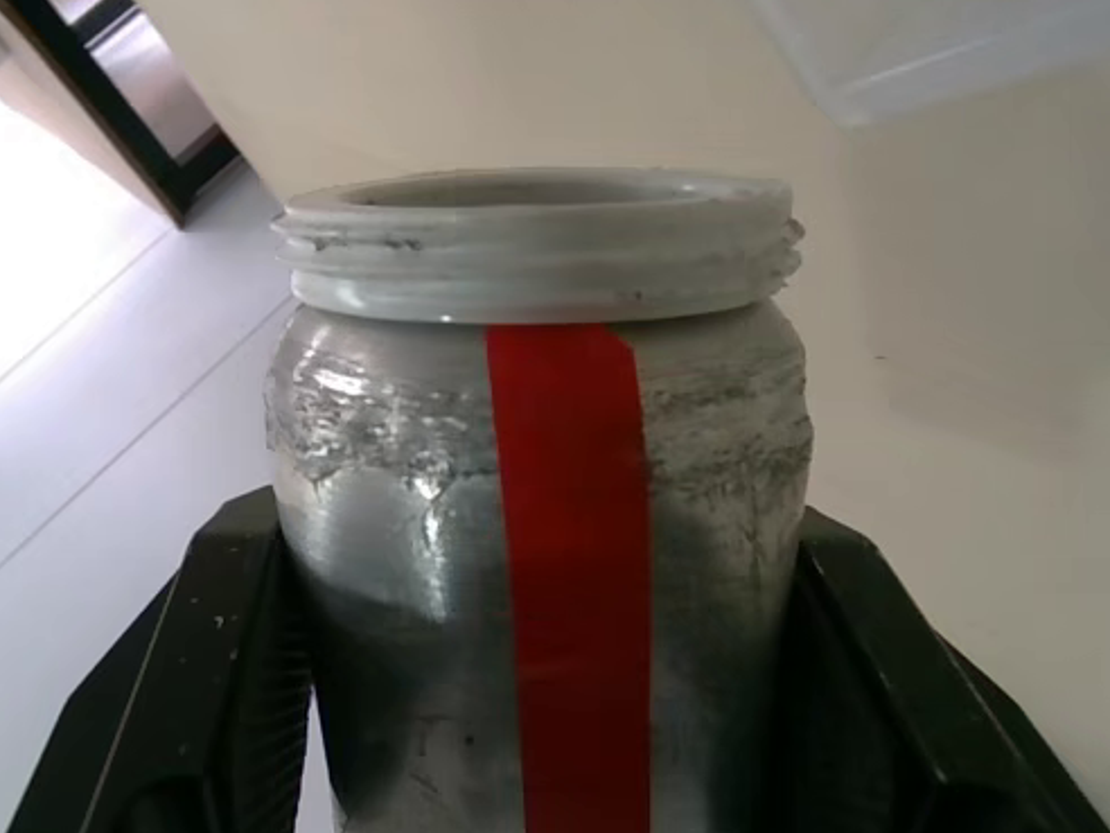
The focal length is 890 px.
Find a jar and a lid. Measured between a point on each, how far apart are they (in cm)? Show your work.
Jar: at (538, 421), depth ≈ 6.1 cm
Lid: at (529, 244), depth ≈ 6.1 cm
Offset in the image plane ≈ 1.2 cm
Depth offset = 6.1 - 6.1 = 0.0 cm
Straight-line distance = √(offset in the image plane² + depth offset²) = √(1.2² + 0.0²) = 1.2 cm
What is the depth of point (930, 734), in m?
0.06
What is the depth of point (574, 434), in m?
0.06
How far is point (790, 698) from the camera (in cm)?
7.4
